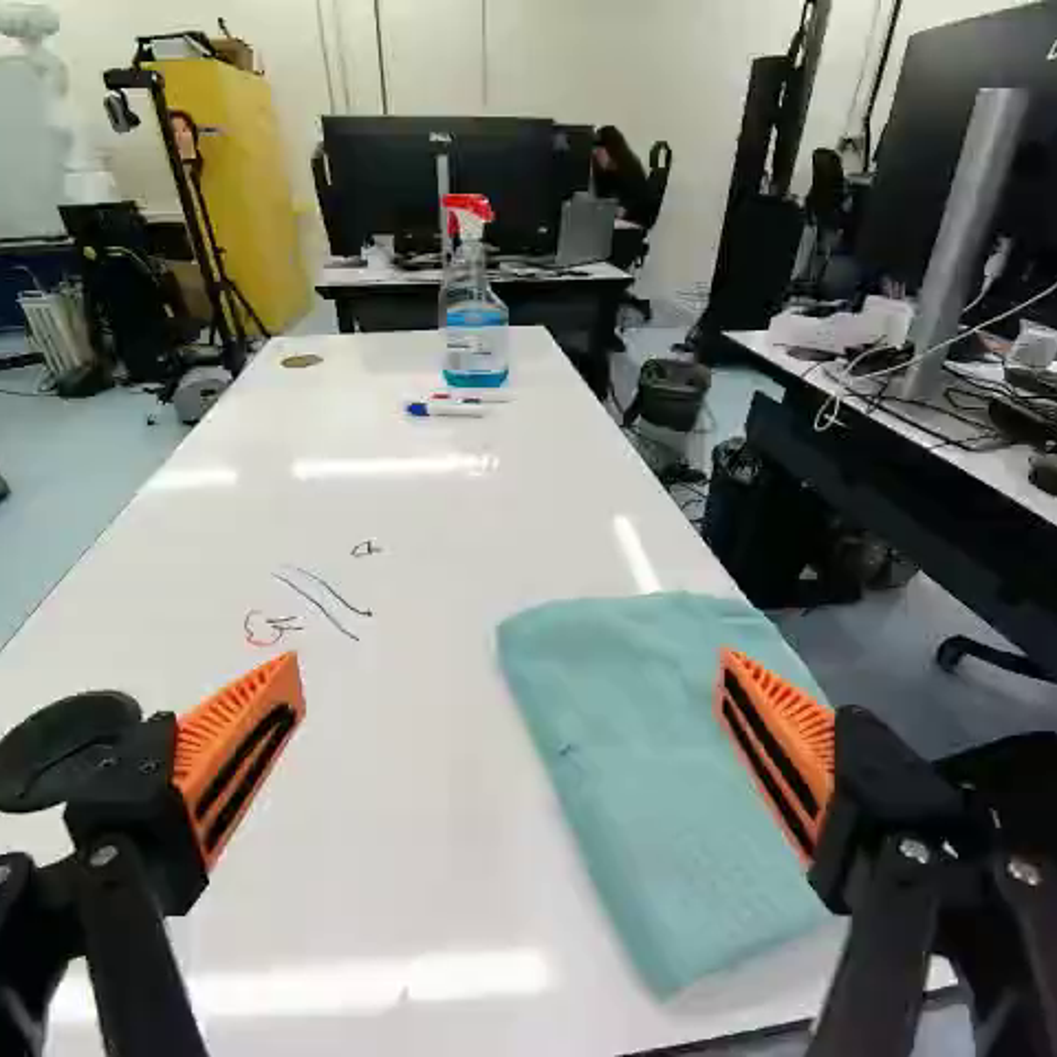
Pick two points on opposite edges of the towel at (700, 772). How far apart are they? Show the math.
Physical size ≈ 22.8 cm
Edge pixels: (625, 598), (775, 946)
Size in the image = √((775 − 625)² + (946 − 598)²) = 379 px
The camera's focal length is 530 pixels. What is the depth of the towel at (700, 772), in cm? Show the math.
Distance from the camera = focal length × physical size / size in the image = 530 × 22.8 / 379 = 31.9 cm
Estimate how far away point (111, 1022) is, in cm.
7.8
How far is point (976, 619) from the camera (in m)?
1.58
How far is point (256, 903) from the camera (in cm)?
26.3
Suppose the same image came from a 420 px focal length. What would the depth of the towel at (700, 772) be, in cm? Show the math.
Distance from the camera = focal length × physical size / size in the image = 420 × 22.8 / 379 = 25.3 cm
